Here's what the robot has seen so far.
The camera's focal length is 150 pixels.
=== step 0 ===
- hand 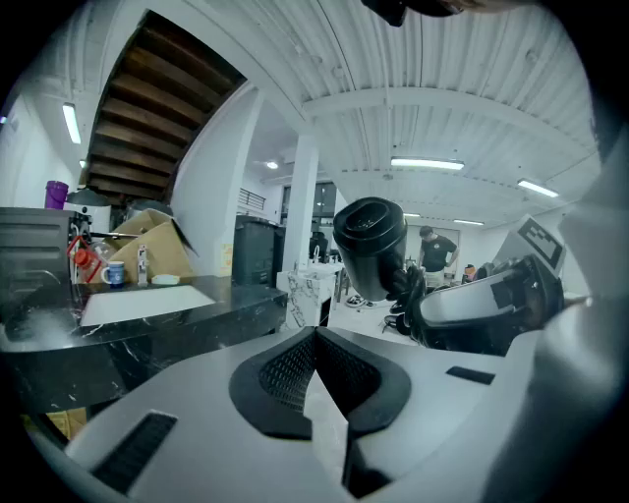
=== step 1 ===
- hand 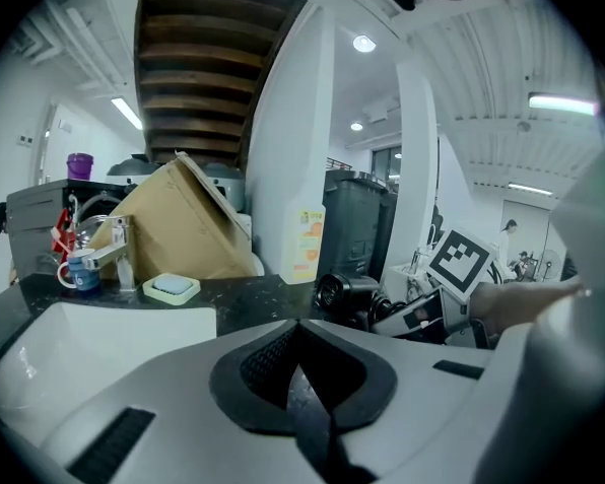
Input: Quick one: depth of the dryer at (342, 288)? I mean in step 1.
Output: Around 0.23m
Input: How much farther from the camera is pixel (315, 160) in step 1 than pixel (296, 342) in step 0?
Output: 0.59m
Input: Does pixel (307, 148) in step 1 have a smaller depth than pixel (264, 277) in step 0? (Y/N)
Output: Y
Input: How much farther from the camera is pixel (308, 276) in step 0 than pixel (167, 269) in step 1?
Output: 1.37m
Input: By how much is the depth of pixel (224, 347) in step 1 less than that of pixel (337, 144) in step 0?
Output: 2.17m
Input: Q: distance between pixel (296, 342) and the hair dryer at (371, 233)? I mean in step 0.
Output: Around 0.10m
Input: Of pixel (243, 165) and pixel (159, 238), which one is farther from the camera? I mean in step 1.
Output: Pixel (243, 165)
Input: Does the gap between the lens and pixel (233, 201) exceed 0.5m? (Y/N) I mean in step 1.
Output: Y
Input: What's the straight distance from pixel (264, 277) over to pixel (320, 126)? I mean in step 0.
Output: Around 2.27m
